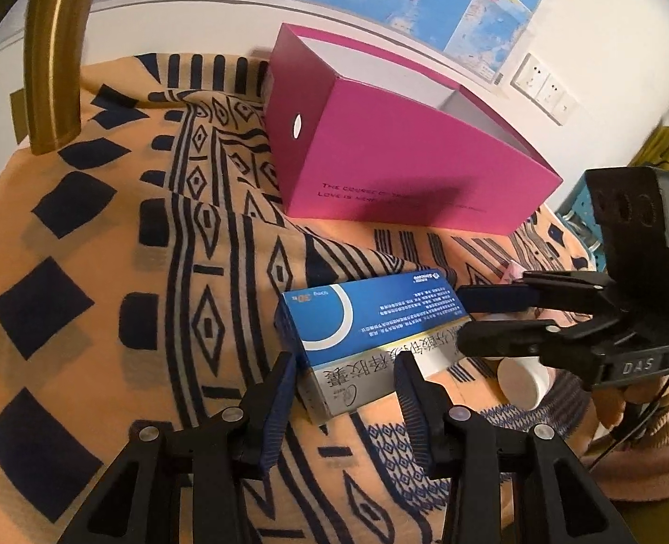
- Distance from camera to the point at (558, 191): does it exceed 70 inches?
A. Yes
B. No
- B
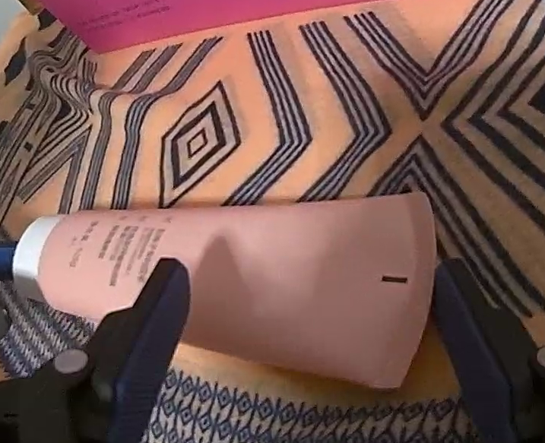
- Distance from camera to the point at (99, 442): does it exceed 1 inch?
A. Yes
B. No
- A
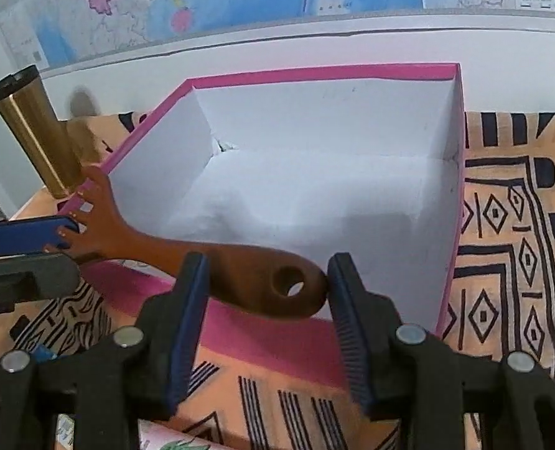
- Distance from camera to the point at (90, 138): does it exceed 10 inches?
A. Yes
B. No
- A
